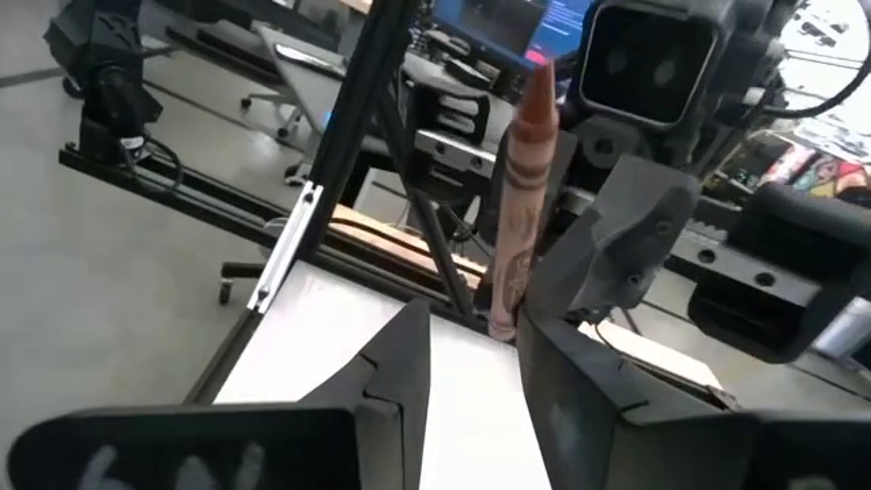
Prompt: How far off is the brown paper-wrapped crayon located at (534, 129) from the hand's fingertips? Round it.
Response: around 5 centimeters

